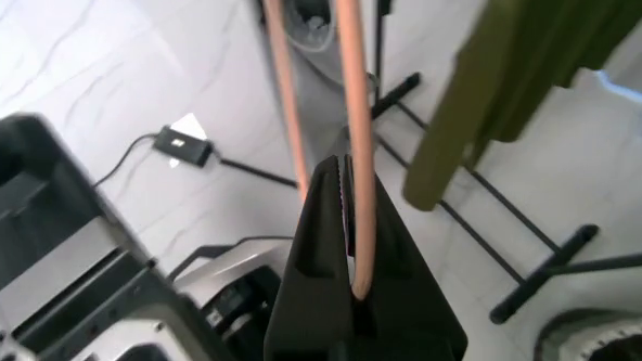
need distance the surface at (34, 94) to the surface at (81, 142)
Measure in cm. Best guess: 38.4 centimeters.
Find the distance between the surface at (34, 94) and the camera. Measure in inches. 58.2 inches, roughly.
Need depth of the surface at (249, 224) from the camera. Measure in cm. The camera is 119.1 centimeters from the surface at (249, 224).
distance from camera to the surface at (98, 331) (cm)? The depth is 37.6 centimeters.
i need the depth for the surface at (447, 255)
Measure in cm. I'd say 110.1 centimeters.
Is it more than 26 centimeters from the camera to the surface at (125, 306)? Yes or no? Yes
